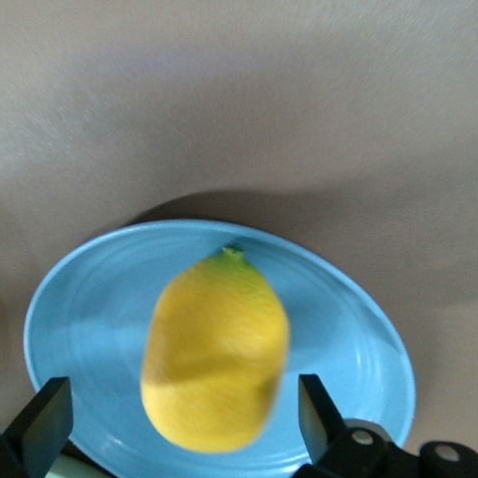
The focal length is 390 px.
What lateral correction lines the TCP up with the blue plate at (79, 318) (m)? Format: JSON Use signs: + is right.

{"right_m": -0.064}

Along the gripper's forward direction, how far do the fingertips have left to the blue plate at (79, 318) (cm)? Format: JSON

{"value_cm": 5.8}

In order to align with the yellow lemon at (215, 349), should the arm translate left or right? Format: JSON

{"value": "right"}

